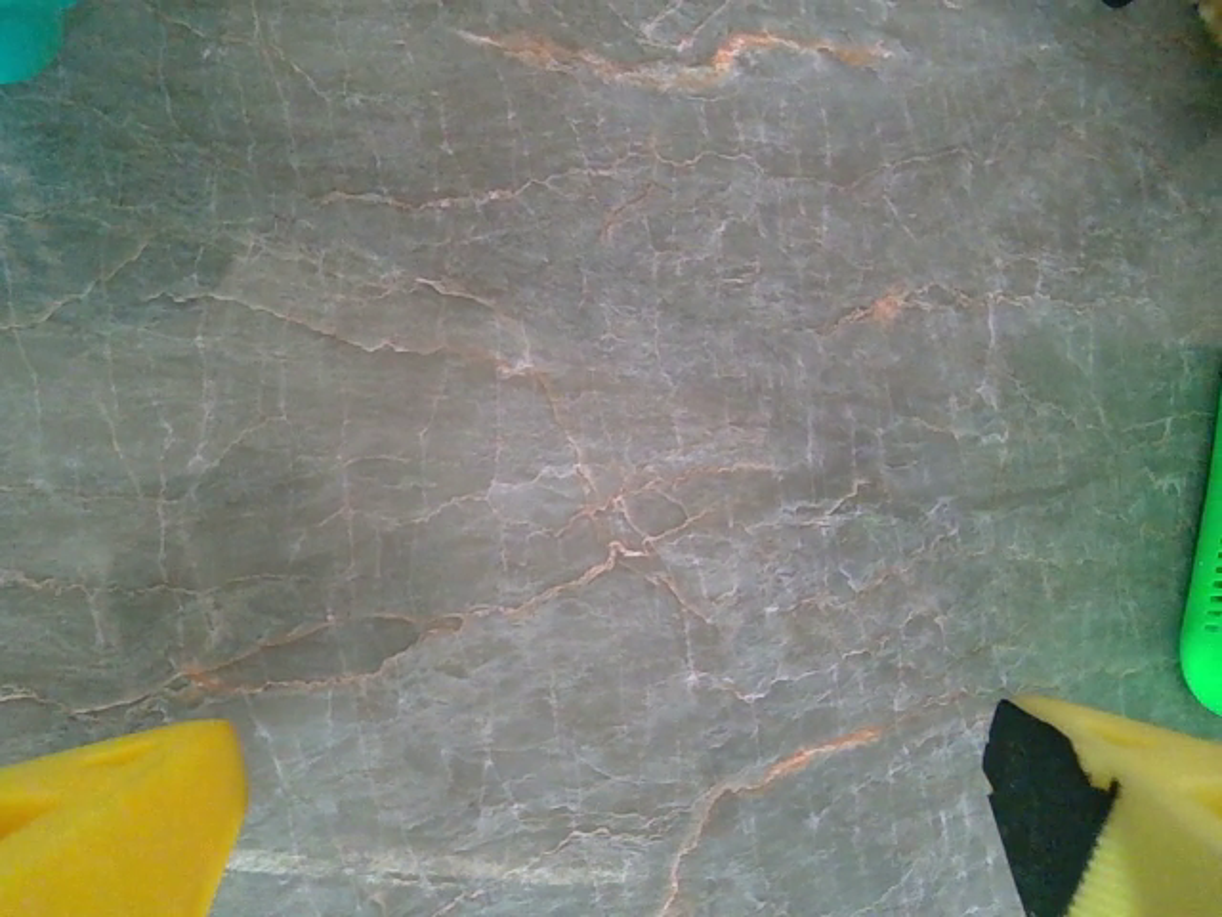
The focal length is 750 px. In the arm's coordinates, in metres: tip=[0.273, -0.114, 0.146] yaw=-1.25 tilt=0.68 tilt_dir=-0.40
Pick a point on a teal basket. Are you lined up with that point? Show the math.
Teal basket: at (41, 46)
Going straight down, the gripper lands at: (394, 603)
Gap right in the image ≈ -0.084 m
Gap up in the image ≈ 0.141 m
Image right, in the arm's axes = (cos(yaw), sin(yaw)) = (cos(-1.25), sin(-1.25)) = (0.315, -0.949)
Image up, in the arm's axes = (-sin(yaw), cos(yaw)) = (0.949, 0.315)
Move = gap right × image right + gap up × image up = -0.084 × (0.315, -0.949) + 0.141 × (0.949, 0.315) = (0.107, 0.124) m
Target = tip + move = (0.273, -0.114) + (0.107, 0.124) = (0.380, 0.010) m
Distance to move = √(0.107² + 0.124²) = 0.164 m
Lined up (within 0.02 m)? 0.164 ≥ 0.02, so no
